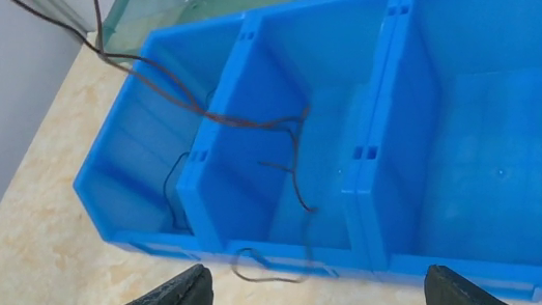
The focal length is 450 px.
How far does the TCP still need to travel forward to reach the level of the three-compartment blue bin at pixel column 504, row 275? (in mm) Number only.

75

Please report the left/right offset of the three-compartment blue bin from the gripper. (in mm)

116 right

